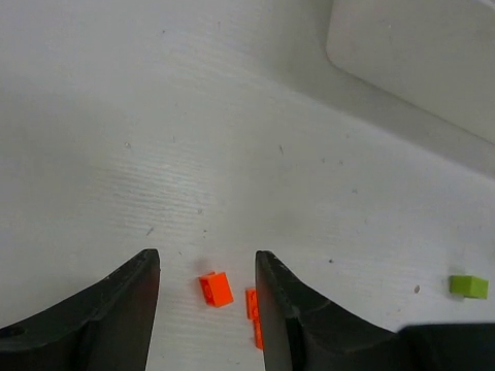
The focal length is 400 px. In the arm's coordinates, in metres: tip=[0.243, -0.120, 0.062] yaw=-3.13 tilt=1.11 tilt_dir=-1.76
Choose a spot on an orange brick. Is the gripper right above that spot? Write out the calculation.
Orange brick: pixel (217, 288)
Spot straight below the gripper: (171, 267)
Offset right in the image ~ 0.020 m
Offset up in the image ~ -0.011 m
Image right, in the arm's axes = (cos(yaw), sin(yaw)) = (cos(-3.13), sin(-3.13)) = (-1.000, -0.012)
Image up, in the arm's axes = (-sin(yaw), cos(yaw)) = (0.012, -1.000)
Move = offset right * image right + offset up * image up = 0.020 * (-1.000, -0.012) + (-0.011) * (0.012, -1.000) = (-0.020, 0.011) m
Target = tip + move = (0.243, -0.120) + (-0.020, 0.011) = (0.223, -0.109) m
Distance to move = sqrt((-0.020)**2 + 0.011**2) = 0.023 m
Lined up (within 0.02 m)? 0.023 >= 0.02, so no
